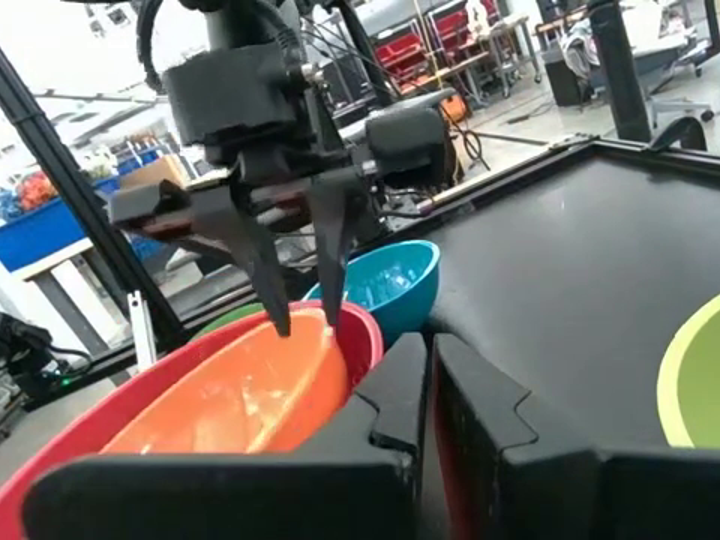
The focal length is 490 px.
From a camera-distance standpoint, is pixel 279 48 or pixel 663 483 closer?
pixel 663 483

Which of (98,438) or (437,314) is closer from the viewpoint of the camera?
(98,438)

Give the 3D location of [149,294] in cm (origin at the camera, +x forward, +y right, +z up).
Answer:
(61.6, -26.5, -3.1)

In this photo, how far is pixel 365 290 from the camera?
52.7 centimetres

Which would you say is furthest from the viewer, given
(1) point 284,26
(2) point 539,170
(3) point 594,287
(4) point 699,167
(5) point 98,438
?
(2) point 539,170

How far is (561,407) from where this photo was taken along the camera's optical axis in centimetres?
28.0

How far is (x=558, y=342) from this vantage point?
33.8 cm

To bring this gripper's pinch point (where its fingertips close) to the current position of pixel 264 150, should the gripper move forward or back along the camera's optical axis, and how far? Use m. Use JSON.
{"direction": "forward", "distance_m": 0.143}

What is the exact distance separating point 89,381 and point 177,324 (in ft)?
0.433

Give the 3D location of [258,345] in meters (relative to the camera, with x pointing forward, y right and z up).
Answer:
(0.326, -0.067, -0.051)

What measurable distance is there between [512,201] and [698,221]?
0.806ft

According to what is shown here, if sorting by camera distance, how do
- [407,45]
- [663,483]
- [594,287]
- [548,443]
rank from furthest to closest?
[407,45], [594,287], [548,443], [663,483]

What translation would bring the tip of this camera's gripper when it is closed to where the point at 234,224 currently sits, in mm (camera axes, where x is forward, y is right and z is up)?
(152, -80, 43)

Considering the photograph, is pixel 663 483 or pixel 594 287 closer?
pixel 663 483

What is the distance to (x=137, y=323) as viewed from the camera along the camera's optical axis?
0.587m

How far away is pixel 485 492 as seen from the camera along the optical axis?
0.065m

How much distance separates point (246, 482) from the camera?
0.033m

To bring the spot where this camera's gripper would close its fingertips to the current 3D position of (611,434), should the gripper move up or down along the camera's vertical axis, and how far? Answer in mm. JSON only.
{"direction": "down", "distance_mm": 67}

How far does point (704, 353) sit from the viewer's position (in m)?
0.168

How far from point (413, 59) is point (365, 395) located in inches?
138.14

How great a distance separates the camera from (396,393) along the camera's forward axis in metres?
0.073

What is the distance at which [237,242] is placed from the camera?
26.1 cm

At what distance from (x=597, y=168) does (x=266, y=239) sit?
53.8 centimetres

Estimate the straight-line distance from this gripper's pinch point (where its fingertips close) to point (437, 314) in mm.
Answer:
334

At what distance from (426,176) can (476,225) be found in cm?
33.6

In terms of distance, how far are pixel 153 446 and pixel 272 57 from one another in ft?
0.762

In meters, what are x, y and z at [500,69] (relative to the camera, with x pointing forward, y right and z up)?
(3.382, 0.986, 1.408)
